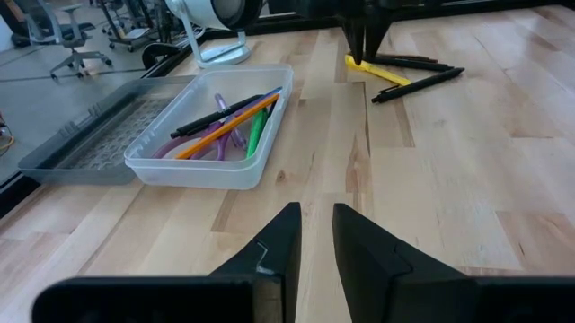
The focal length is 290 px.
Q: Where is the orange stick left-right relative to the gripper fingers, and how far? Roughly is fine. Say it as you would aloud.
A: left by eight centimetres
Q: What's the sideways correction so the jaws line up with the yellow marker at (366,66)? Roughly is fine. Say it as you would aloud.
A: right by ten centimetres
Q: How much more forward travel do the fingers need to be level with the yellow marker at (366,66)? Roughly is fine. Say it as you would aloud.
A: thirty-six centimetres
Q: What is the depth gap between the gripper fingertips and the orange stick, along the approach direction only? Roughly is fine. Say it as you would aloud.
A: twenty-one centimetres
